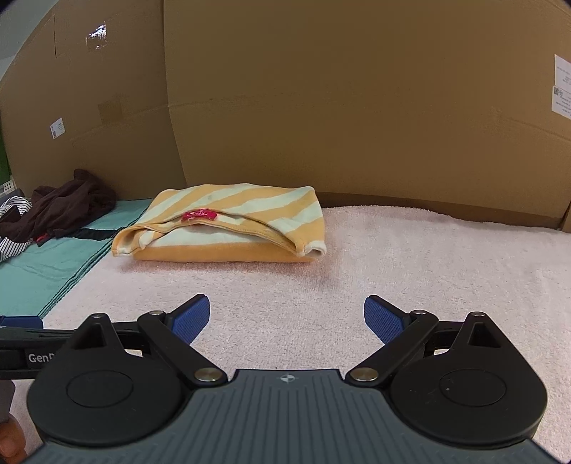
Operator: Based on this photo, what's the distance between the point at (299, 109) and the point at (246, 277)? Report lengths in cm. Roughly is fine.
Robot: 21 centimeters
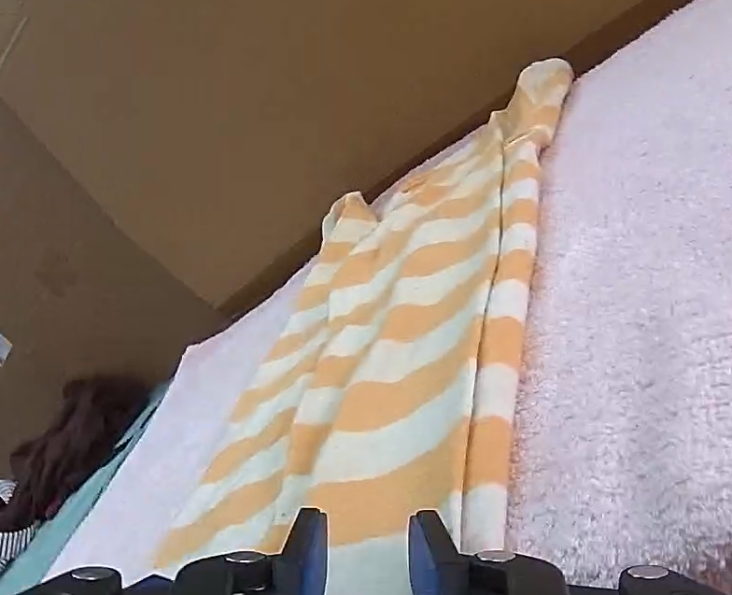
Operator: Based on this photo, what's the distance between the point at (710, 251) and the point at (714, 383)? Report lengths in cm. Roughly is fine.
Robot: 6 centimeters
